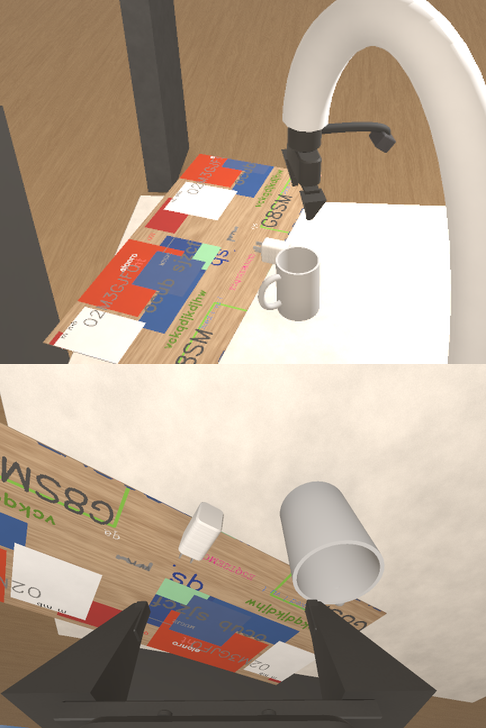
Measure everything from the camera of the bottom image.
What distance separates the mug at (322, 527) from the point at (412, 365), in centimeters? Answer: 13.5
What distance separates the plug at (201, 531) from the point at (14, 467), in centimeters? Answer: 18.2
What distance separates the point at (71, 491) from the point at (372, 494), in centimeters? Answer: 29.3
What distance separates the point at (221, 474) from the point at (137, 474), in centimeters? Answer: 7.9
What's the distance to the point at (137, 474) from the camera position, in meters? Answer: 0.240
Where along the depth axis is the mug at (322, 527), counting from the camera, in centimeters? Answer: 18.5
